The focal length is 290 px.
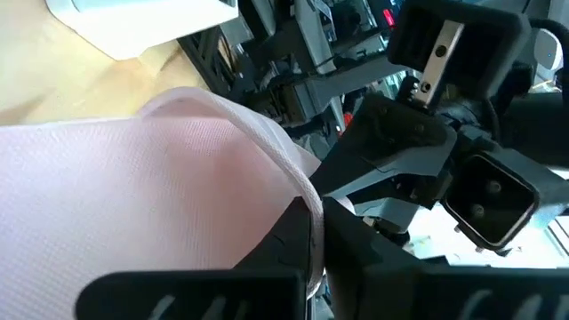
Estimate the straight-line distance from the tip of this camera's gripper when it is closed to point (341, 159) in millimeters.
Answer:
53

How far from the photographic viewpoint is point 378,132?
0.167 m

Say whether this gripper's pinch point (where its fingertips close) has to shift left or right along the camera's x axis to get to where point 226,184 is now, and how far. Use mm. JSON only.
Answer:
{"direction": "left", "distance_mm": 45}

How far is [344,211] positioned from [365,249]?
0.086 feet

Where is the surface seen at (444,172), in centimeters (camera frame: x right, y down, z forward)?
(8.9, 0.6, 16.7)

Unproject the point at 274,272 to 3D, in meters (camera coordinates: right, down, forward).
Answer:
(-0.002, 0.014, 0.036)

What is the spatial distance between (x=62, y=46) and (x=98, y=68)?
36 millimetres

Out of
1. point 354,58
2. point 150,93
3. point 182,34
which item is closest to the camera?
point 182,34

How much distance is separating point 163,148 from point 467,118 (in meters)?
0.177

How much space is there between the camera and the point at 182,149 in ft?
0.506

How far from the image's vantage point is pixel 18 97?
0.225 meters

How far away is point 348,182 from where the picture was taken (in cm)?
14.7

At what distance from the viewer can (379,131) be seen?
168 millimetres

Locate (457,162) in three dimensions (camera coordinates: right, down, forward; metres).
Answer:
(0.098, 0.001, 0.169)

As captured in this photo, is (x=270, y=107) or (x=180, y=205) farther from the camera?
(x=270, y=107)

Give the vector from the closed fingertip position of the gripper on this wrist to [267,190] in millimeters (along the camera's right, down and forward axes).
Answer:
(-22, -3, 39)

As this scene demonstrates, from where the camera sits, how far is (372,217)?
174 millimetres

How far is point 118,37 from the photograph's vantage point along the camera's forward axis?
0.294m

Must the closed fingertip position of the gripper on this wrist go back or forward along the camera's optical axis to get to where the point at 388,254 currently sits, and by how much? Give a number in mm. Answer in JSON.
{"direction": "back", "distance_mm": 45}

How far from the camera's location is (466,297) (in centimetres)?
3.6

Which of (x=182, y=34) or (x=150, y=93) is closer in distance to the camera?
(x=182, y=34)

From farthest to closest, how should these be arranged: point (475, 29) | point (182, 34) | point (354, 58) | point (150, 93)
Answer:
point (354, 58) > point (150, 93) > point (182, 34) > point (475, 29)

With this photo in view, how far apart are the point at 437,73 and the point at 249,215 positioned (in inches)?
5.08

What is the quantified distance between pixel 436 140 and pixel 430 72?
39mm

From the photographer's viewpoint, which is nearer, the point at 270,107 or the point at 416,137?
the point at 416,137

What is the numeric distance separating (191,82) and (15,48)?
0.807 ft

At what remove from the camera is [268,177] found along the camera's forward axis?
14.9 centimetres
